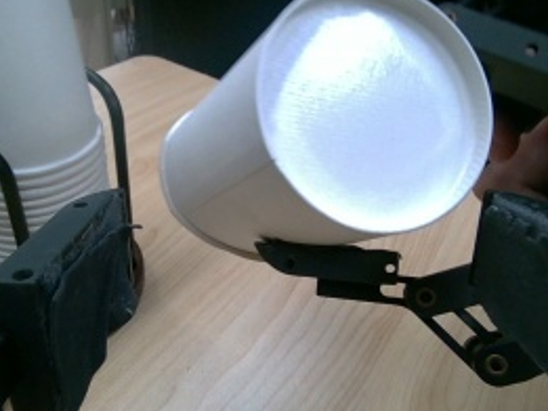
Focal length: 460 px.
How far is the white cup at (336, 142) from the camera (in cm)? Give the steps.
Real size ≈ 5.7 cm
Endpoints: (245, 54), (422, 224)
Apparent size = √((422 - 245)² + (224 - 54)²) = 245 px
Distance = focal length · real size / apparent size = 460 · 5.7 / 245 = 10.7 cm
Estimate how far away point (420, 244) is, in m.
0.357
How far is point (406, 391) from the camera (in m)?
0.256
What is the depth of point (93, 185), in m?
0.232
